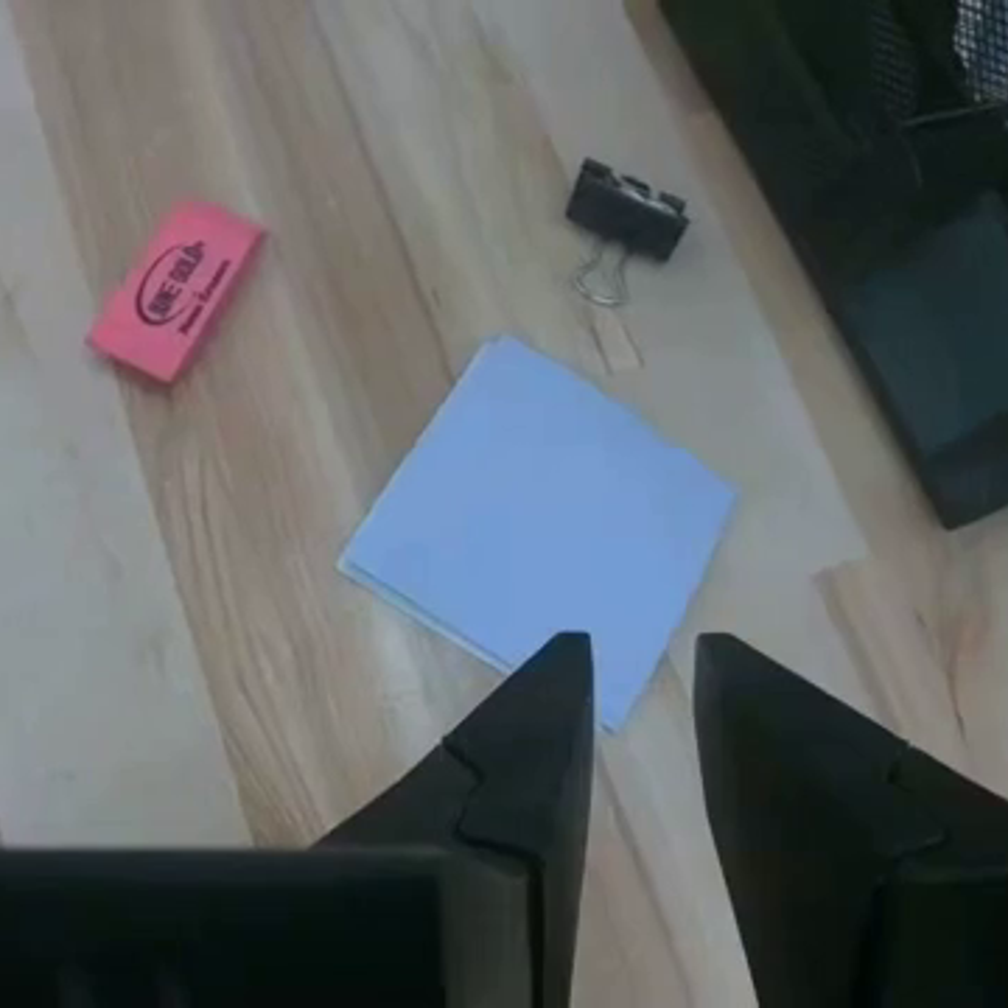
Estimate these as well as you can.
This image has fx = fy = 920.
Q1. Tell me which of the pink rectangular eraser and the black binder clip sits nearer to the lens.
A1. pink rectangular eraser

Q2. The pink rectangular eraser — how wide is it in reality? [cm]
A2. 2

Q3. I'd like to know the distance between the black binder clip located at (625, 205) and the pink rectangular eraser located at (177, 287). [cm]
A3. 12

